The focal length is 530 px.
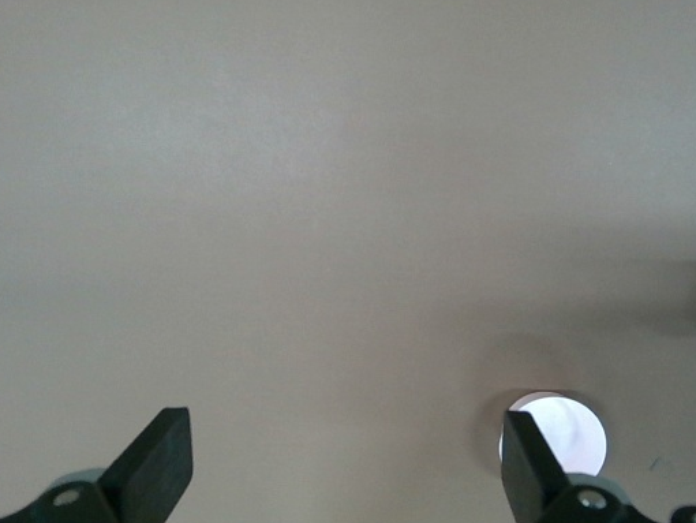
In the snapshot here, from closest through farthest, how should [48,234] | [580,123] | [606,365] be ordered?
1. [580,123]
2. [606,365]
3. [48,234]

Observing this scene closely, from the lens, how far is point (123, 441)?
2.243 ft

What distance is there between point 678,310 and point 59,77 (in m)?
0.76

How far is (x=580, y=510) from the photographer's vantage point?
10.0 centimetres

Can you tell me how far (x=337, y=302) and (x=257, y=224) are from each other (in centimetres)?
13.0

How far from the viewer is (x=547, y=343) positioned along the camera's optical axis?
611mm

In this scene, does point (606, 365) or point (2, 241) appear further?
point (2, 241)

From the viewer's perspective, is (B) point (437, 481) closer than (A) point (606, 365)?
No

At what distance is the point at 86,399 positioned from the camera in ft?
2.23

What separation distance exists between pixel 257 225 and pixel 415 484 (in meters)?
0.37

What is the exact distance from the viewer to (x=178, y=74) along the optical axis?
0.60 meters

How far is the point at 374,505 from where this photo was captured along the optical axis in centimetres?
66.5

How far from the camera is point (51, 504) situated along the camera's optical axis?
0.11 meters

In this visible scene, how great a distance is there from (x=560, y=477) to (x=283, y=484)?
2.020 ft

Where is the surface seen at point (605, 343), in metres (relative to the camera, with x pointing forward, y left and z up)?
(0.605, -0.302, -0.096)

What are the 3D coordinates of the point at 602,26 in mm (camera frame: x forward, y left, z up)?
(547, -277, 255)

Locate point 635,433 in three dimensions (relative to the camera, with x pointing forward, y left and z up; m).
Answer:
(0.619, -0.345, -0.207)

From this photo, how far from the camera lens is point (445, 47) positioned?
0.57m

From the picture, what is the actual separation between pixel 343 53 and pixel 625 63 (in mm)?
311

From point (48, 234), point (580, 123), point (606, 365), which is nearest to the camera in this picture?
point (580, 123)

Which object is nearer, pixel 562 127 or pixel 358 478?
pixel 562 127

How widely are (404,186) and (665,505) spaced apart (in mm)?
503

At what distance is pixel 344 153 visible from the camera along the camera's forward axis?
598mm
